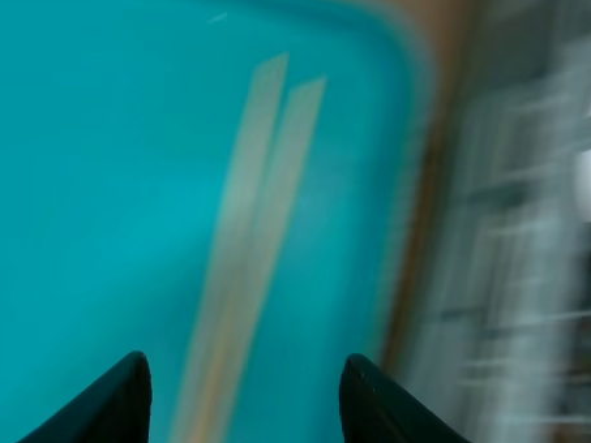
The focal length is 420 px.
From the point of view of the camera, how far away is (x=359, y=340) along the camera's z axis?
234 mm

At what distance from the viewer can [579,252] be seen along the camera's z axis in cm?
23.9

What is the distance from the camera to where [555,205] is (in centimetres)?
24.5

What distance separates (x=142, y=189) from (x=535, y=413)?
0.804 ft

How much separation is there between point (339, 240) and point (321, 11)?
0.13 m

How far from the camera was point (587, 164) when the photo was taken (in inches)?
9.30

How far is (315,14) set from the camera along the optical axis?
0.777 ft

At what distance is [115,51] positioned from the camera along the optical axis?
0.23 m

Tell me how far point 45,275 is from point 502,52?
287 millimetres

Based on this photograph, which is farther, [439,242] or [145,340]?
[439,242]

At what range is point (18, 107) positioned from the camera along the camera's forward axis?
0.723 feet

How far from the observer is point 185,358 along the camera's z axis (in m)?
0.22

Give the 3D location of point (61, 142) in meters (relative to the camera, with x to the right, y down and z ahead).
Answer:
(-0.130, -0.044, 0.222)

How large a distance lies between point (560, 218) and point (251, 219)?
0.545ft

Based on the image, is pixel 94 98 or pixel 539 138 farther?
pixel 539 138

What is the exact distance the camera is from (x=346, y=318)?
234 mm

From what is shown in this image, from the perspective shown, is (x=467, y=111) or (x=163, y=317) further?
(x=467, y=111)

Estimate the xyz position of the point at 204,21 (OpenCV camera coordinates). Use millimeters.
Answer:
(-53, -115, 238)

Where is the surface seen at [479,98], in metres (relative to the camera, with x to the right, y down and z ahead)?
(0.104, -0.071, 0.256)

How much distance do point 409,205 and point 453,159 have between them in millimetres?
37

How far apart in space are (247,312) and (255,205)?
0.191 ft
